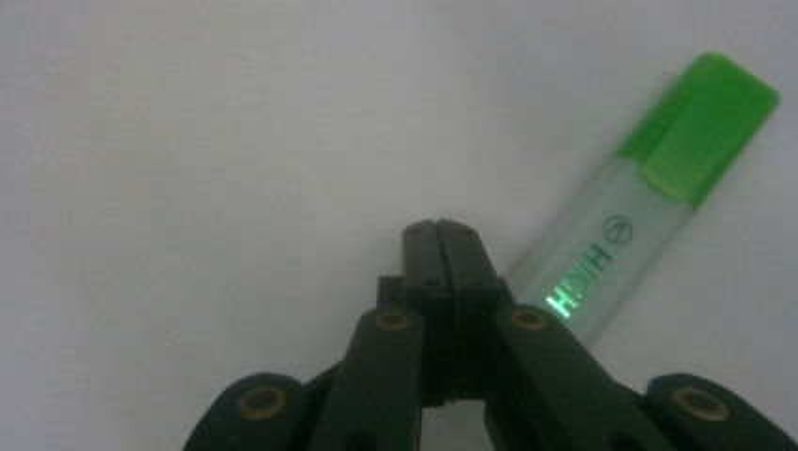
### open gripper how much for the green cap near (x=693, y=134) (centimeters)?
Around 2.4 cm

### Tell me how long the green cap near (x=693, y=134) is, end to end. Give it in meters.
Around 0.040 m

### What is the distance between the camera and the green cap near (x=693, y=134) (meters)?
Around 0.111 m

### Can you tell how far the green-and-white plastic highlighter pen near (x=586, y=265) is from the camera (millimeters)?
Around 114 mm

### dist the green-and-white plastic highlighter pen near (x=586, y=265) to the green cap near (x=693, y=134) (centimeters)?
Around 4.6 cm

